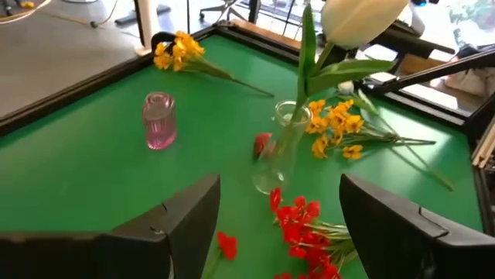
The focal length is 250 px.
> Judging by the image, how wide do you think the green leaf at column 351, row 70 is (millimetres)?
14 mm.
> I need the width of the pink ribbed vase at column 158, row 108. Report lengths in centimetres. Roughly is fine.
5 cm.
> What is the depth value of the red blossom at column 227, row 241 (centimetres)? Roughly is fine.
31 cm.
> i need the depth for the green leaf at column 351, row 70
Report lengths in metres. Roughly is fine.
0.17 m.
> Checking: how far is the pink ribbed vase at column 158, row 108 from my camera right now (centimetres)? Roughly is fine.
39 cm.
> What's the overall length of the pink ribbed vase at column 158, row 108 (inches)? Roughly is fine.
4 in.
